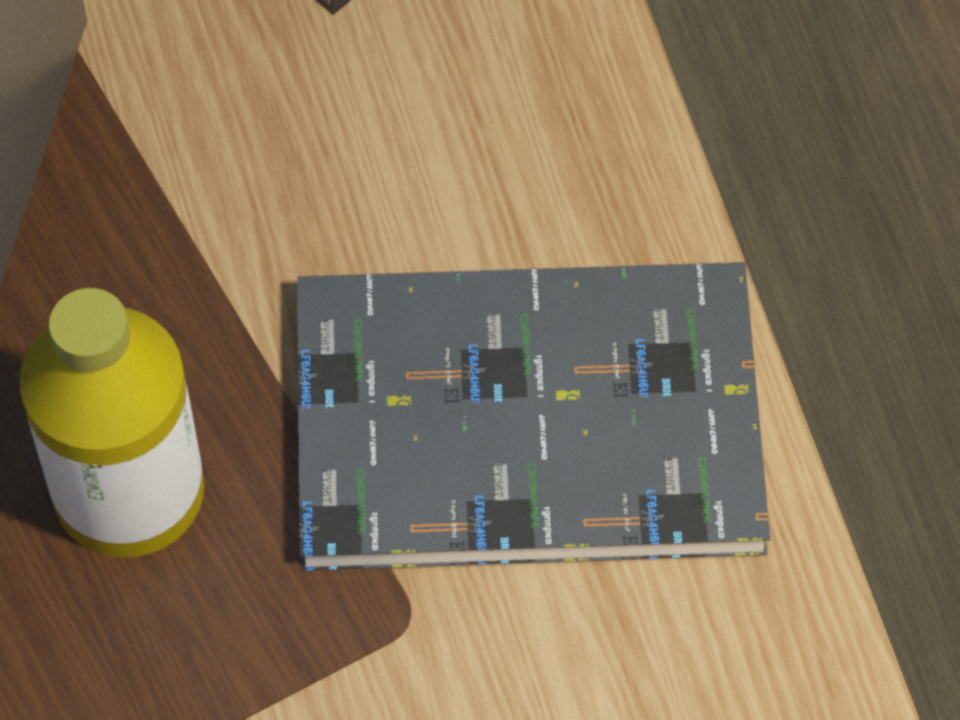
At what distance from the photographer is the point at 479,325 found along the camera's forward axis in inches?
51.48

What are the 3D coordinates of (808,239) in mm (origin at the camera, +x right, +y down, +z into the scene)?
(187, -69, 1693)

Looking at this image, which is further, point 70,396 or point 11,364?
point 11,364

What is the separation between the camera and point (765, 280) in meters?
1.820

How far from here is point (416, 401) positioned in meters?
1.290

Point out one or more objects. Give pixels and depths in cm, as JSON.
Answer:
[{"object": "bottle", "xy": [112, 426], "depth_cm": 117.6}]

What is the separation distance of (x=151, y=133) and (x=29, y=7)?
0.335 ft

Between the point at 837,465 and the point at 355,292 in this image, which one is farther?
the point at 837,465

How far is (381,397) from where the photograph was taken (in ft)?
4.235

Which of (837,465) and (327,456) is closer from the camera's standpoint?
(327,456)

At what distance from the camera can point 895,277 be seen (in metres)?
1.536

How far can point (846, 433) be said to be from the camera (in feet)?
5.636

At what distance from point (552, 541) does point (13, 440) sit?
0.793 ft

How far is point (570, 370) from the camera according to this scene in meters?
1.297

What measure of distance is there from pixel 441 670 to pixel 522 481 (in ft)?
0.290

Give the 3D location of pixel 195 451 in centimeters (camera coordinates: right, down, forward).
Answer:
(-12.0, 3.9, 125.0)

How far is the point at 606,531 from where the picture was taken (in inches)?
49.63

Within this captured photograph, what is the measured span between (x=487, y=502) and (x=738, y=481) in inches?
4.25
